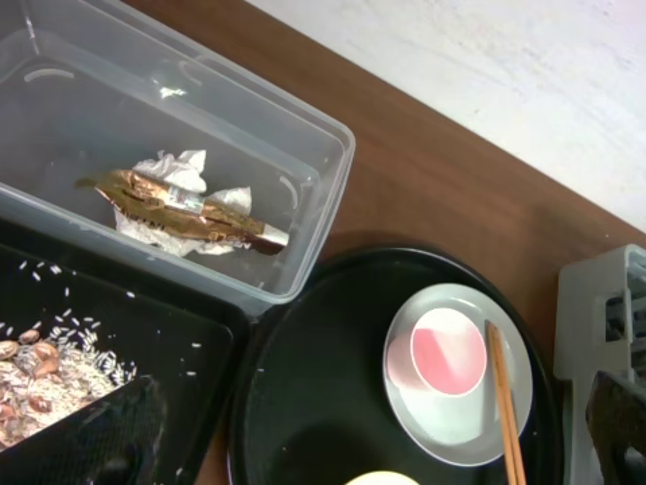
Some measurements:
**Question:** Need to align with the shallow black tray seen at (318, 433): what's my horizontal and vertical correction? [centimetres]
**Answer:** 5.9cm to the left and 26.5cm down, roughly.

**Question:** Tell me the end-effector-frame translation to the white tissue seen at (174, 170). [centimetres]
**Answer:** The fingertips will meet the white tissue seen at (174, 170) after a gripper-frame move of 18.1cm to the left, 3.8cm down and 29.9cm forward.

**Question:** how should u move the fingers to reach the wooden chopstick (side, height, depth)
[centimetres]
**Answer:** You'd move 13.6cm to the right, 30.1cm down and 26.2cm forward.

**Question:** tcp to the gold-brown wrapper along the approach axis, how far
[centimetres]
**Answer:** Roughly 27.1cm.

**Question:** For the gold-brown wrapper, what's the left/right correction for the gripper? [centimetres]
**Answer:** For the gold-brown wrapper: 19.0cm to the left.

